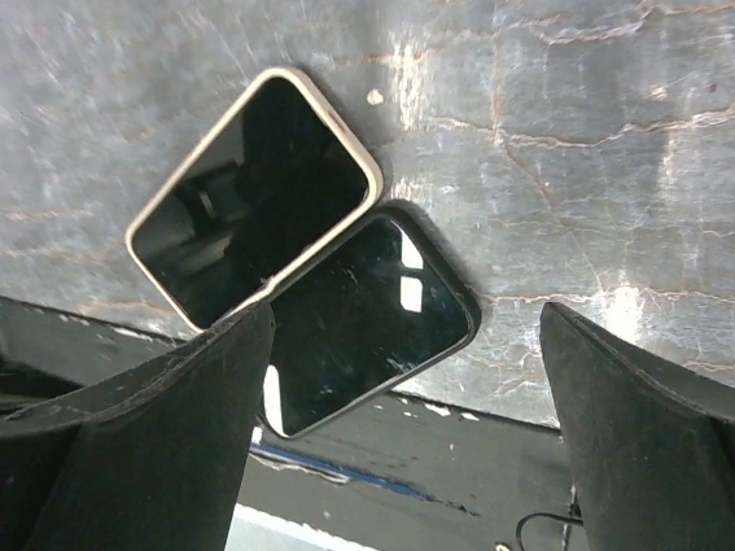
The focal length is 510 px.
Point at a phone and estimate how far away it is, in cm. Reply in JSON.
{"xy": [278, 180], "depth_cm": 23.7}
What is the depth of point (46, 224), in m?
0.32
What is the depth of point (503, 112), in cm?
20.5
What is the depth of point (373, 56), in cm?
21.5
